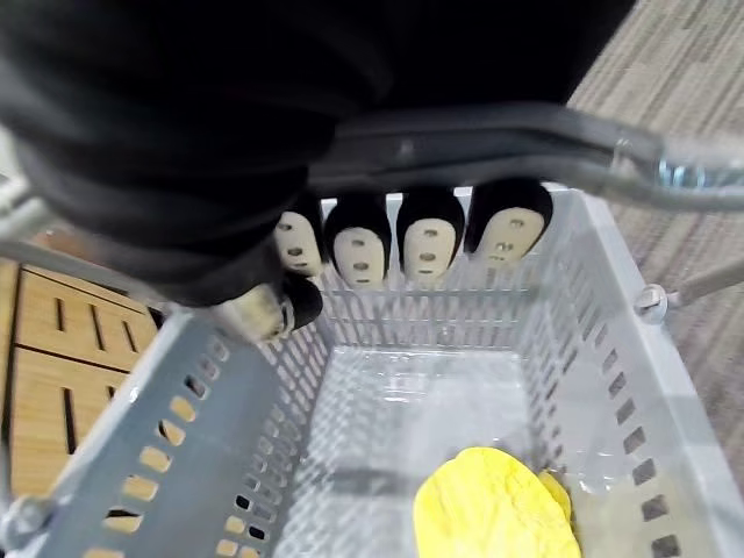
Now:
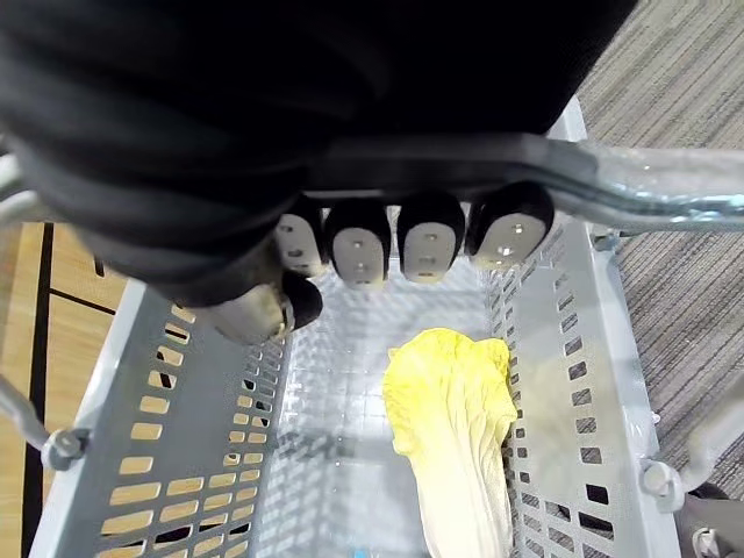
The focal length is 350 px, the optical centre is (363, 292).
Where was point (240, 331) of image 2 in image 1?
on the gripper
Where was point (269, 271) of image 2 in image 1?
on the gripper
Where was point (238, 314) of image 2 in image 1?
on the gripper
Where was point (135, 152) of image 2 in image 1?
on the gripper
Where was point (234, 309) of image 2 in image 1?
on the gripper
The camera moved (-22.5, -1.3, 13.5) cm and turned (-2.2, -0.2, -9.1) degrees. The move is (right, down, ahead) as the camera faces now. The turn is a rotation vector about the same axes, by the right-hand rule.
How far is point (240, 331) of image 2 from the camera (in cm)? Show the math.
Match in image 1: it moves with the camera, so can't triangulate
Depth by eye: about 8.9 cm
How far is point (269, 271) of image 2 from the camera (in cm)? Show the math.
Match in image 1: it moves with the camera, so can't triangulate
Depth by eye: about 8.0 cm
